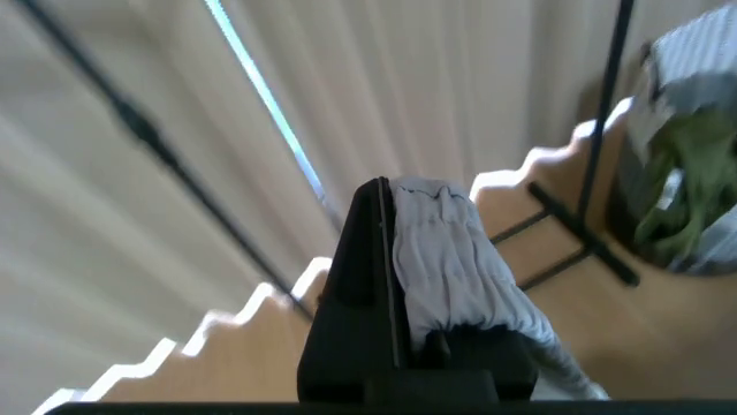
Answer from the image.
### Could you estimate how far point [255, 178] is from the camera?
Roughly 849 mm.

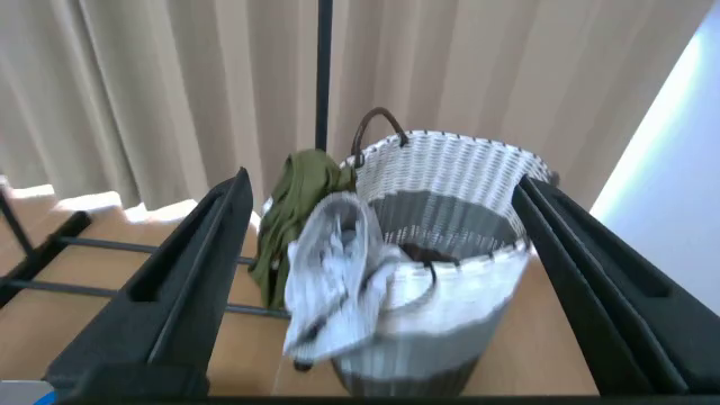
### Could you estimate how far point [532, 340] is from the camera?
Roughly 865 mm.

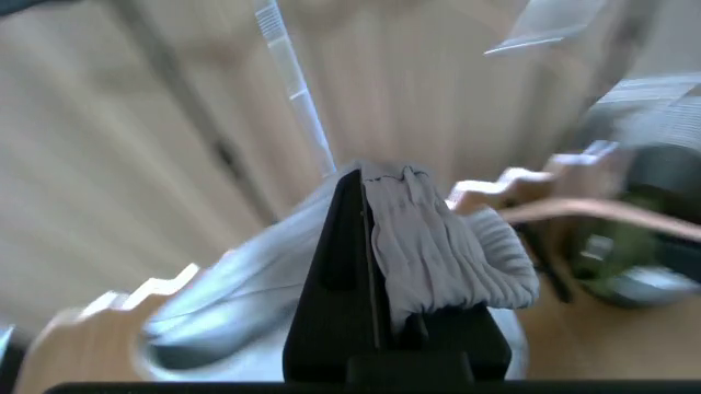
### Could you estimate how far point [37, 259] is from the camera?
Roughly 1126 mm.

